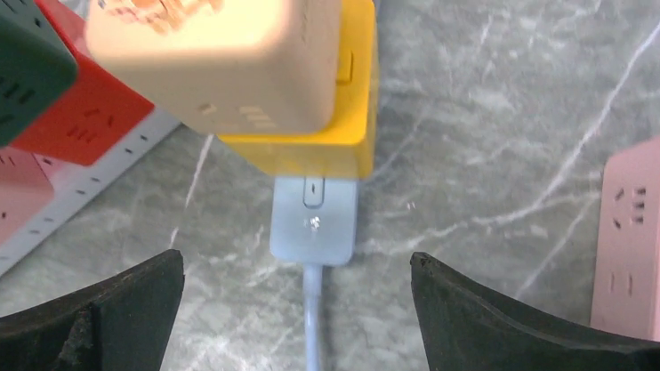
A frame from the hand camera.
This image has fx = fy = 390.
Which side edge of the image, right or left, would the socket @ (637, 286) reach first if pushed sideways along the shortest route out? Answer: right
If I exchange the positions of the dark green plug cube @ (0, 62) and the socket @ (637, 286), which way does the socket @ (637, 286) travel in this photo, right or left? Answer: left
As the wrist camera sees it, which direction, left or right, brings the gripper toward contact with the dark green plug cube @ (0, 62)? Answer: left
